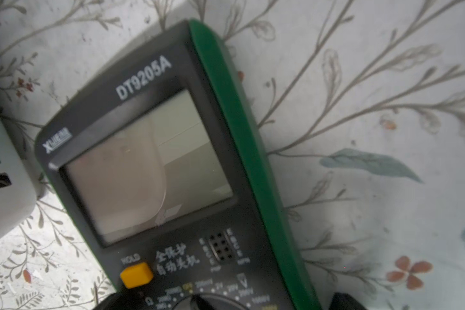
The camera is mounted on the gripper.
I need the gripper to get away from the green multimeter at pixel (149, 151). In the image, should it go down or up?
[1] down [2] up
[1] down
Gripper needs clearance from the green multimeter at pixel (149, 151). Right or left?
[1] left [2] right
[2] right
